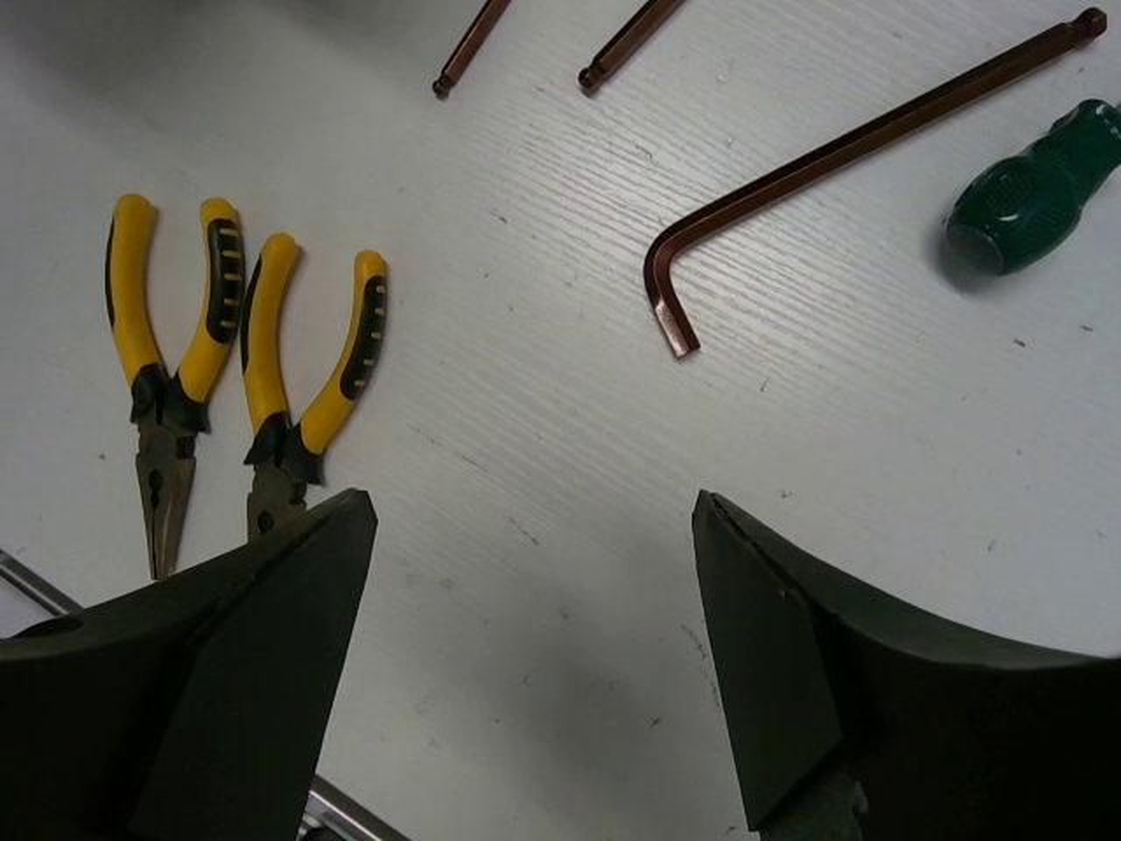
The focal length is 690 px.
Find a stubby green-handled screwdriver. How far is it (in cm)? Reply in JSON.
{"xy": [1025, 202], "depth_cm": 21.5}
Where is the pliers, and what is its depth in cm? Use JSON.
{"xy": [286, 454], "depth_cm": 28.1}
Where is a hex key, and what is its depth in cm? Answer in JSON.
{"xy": [1060, 39], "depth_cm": 23.2}
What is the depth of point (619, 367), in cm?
26.8
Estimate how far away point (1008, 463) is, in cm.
24.6
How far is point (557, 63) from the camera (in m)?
0.266
